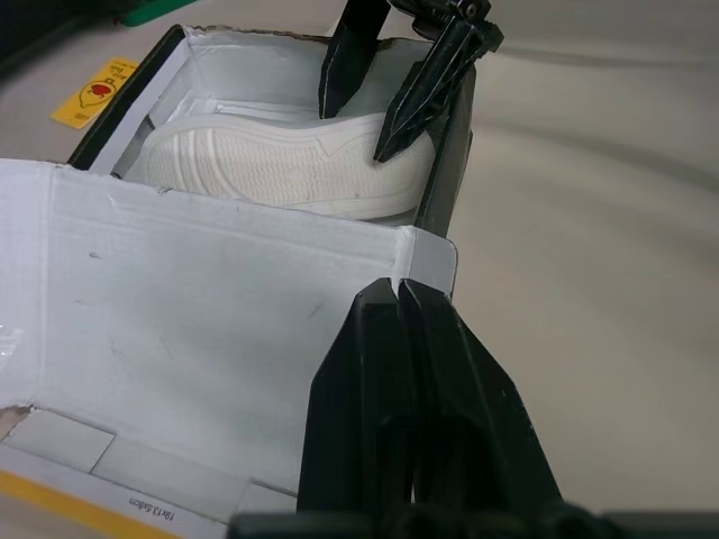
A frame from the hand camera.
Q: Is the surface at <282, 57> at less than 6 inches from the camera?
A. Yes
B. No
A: B.
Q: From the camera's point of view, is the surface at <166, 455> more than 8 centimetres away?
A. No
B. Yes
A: B.
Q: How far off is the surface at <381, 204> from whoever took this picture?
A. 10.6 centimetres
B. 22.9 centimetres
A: B.
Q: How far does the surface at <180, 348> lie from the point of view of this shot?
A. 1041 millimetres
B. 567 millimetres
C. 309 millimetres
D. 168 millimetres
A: D.
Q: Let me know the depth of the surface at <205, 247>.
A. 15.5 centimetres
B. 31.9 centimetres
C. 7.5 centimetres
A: A.
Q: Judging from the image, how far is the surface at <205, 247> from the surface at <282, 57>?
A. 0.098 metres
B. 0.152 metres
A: B.
